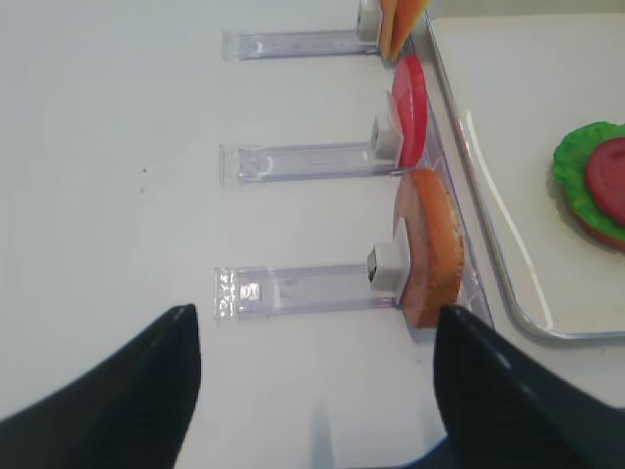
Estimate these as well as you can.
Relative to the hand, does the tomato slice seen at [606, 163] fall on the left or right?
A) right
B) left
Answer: A) right
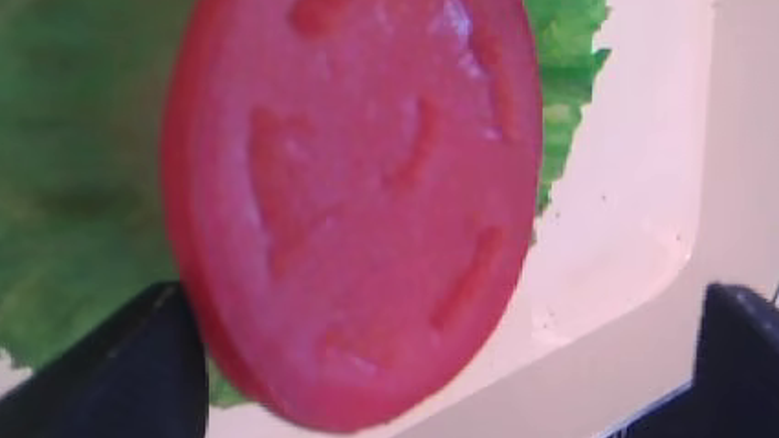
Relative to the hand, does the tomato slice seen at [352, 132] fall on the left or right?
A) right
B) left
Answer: B) left
